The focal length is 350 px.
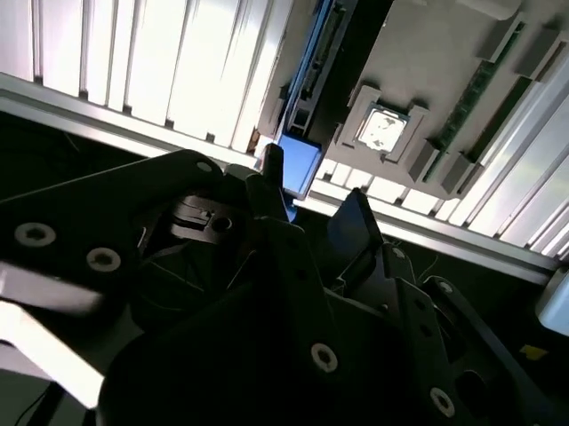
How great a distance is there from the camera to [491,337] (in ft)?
0.34

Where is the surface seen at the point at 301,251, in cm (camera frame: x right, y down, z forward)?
(0.5, 1.0, 8.9)

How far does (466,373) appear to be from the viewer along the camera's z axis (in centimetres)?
9.2

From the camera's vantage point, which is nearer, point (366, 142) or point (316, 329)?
point (316, 329)

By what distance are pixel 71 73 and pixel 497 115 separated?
0.37m

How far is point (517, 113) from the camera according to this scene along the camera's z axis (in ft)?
1.01

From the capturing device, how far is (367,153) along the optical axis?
1.056 ft

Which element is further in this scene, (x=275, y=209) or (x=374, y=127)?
(x=374, y=127)

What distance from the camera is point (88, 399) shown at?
6.3 cm

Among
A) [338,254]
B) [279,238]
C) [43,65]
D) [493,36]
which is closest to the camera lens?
[279,238]

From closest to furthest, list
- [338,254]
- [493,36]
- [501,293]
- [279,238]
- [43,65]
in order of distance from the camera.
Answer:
1. [279,238]
2. [338,254]
3. [493,36]
4. [43,65]
5. [501,293]

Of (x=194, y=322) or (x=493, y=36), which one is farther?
(x=493, y=36)

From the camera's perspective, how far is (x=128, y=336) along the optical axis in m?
0.07

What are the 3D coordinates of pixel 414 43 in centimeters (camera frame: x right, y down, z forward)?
(10.3, -13.3, 27.5)

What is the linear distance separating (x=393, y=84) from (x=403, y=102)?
0.058 ft

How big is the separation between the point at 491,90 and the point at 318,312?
0.30 metres

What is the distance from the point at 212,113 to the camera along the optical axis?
31.8 centimetres

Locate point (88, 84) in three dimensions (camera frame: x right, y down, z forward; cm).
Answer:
(-17.3, -11.2, 30.9)

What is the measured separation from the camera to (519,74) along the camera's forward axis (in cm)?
27.4

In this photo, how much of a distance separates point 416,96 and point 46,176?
1388 millimetres

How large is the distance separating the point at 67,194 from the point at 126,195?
0.01 meters

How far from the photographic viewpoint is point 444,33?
10.67 inches

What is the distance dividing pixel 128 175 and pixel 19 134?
1.44m
